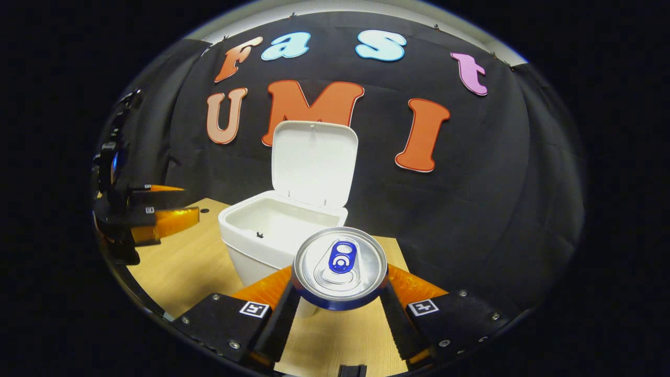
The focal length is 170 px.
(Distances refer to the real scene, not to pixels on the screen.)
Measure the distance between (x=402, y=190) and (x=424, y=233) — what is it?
0.24m

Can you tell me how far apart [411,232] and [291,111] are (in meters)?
0.70

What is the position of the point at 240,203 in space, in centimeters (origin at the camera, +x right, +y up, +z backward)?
(-18.2, -2.2, -27.8)

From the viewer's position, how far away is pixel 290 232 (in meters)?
0.39

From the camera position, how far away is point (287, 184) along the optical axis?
358 mm

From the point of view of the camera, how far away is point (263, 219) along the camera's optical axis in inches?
13.72

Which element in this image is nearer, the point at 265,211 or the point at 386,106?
the point at 265,211

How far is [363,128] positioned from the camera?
49.3 cm

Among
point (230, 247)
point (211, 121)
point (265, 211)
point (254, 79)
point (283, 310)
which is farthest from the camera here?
point (211, 121)

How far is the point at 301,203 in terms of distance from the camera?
1.166 ft

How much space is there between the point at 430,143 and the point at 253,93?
67.6cm

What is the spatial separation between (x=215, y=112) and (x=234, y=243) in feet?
2.36

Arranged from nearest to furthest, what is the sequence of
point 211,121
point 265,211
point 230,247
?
1. point 230,247
2. point 265,211
3. point 211,121

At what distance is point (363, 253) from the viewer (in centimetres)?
10.5

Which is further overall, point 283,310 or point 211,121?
point 211,121

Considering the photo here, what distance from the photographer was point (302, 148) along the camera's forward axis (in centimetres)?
32.1

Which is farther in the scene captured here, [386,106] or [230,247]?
[386,106]

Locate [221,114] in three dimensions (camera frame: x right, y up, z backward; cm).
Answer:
(-51.3, 39.2, -52.8)

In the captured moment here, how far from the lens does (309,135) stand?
30.6 centimetres

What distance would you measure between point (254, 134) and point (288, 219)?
0.41 meters

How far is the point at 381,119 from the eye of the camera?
469mm

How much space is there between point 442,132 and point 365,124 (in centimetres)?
26.8

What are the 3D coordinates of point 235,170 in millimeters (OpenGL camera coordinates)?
(-448, 113, -637)
